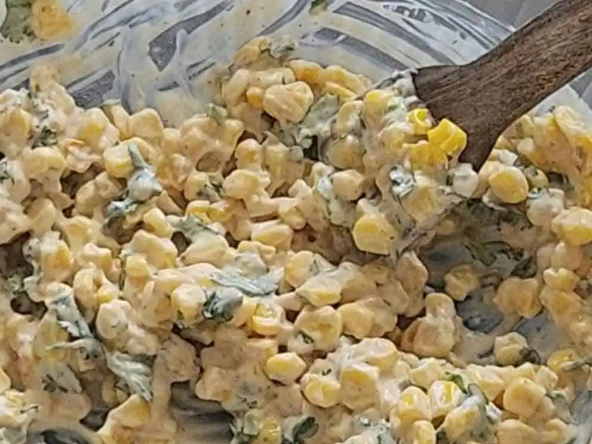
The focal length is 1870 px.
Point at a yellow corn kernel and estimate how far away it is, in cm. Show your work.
Position in the image: (288, 101)
Edge pixels: (263, 105), (313, 97)
Span in the image = sqrt((313 - 263)^2 + (105 - 97)^2) = 51 px
Physical span: about 1.1 cm
Distance = focal length * physical span / span in the image = 1870 * 1.1 / 51 = 40.3 cm
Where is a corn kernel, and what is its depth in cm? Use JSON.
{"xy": [374, 233], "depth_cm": 37.5}
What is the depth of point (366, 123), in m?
0.38
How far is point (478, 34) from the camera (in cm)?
41.3
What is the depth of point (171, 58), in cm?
41.7
